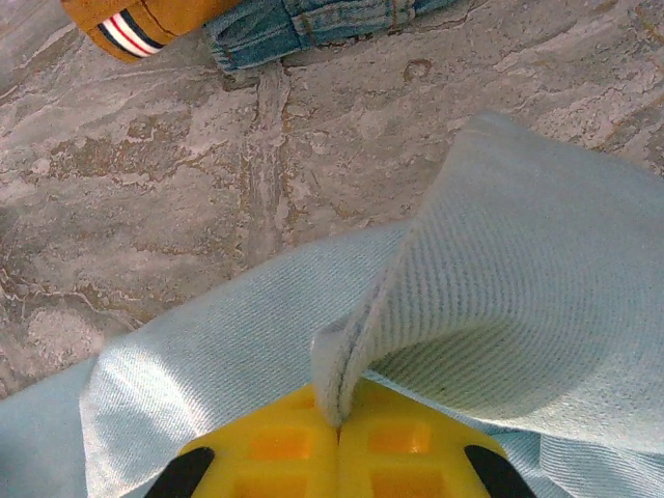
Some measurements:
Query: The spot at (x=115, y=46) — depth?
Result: 19.1 cm
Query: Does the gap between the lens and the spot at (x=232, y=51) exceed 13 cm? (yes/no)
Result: Yes
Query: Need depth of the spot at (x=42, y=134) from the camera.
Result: 28.9 cm
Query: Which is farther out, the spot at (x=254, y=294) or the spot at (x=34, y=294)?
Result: The spot at (x=34, y=294)
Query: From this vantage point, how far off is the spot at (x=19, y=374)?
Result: 28.4 cm
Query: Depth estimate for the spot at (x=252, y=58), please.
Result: 21.6 cm
